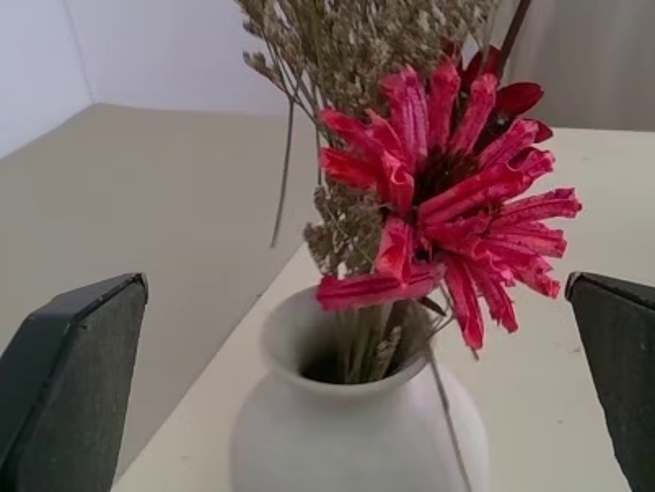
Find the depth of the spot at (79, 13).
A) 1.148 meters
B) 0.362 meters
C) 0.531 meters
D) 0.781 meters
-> D
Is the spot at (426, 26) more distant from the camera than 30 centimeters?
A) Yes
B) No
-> B
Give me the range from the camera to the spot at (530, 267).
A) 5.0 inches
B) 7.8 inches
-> A
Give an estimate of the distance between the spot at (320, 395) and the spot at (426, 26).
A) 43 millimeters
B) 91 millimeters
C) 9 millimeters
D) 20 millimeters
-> B
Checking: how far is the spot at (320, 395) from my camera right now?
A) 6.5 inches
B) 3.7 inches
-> A
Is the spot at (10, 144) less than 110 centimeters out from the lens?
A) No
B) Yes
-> B
